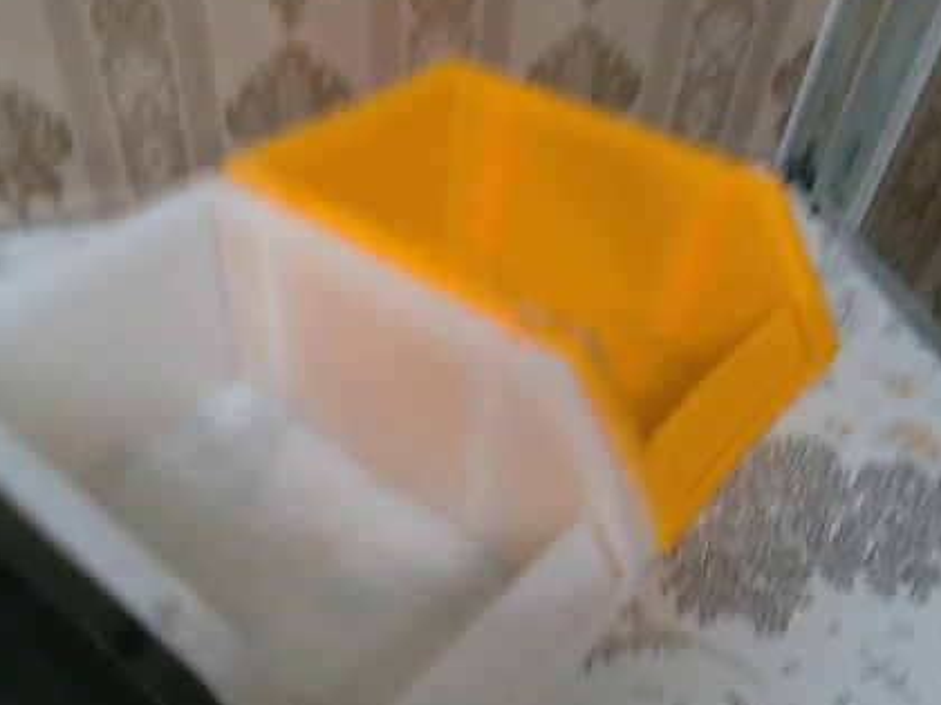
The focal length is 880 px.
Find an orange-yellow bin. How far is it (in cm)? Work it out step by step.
Position in the image: (637, 247)
Edge pixels: (398, 87), (777, 412)
Span in pixels = √((777 − 398)² + (412 − 87)²) = 499 px
Actual span ≈ 17.8 cm
Depth = focal length × actual span ÷ span in pixels = 880 × 17.8 ÷ 499 = 31.4 cm
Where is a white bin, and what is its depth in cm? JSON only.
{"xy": [343, 486], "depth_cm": 30.0}
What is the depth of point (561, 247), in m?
0.349
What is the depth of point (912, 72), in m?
0.417
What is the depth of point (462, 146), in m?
0.347
